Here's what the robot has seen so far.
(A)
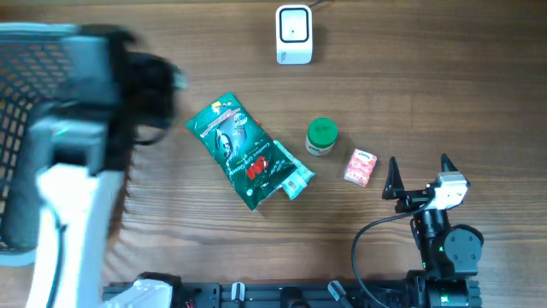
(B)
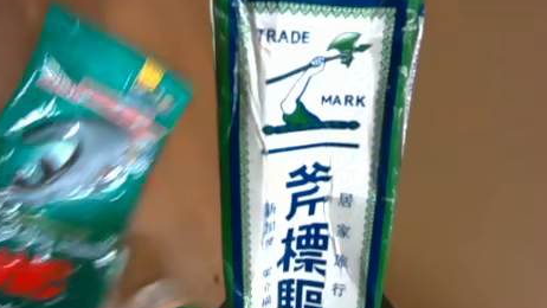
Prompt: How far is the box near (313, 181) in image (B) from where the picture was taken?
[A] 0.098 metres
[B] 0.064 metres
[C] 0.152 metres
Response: [B]

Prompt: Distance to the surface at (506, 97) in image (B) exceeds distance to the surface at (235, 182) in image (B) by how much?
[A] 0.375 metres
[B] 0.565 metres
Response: [A]

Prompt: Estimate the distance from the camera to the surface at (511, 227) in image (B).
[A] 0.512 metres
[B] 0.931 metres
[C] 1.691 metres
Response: [A]

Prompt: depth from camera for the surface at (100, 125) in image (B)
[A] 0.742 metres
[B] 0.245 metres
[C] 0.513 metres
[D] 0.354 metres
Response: [D]

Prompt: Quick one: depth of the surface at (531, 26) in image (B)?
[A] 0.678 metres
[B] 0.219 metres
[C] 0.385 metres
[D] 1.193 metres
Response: [C]

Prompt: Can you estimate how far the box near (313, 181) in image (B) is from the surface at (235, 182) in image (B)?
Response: 0.013 metres

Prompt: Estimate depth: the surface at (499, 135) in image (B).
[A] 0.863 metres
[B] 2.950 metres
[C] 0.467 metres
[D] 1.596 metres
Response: [C]

